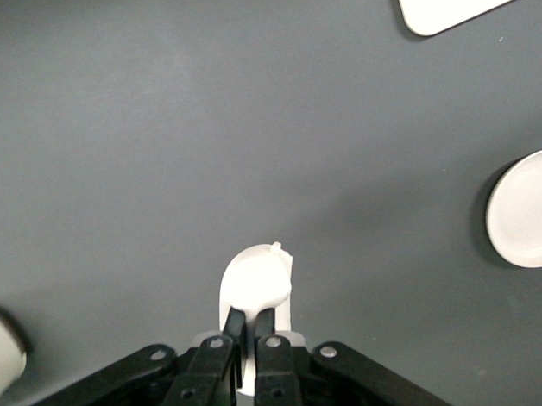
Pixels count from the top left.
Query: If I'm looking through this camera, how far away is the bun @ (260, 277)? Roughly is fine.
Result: I'd estimate 17 cm.
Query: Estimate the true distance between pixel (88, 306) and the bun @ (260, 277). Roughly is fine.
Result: Looks like 46 cm.
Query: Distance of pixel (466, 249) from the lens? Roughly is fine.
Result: The camera is 55 cm from pixel (466, 249).
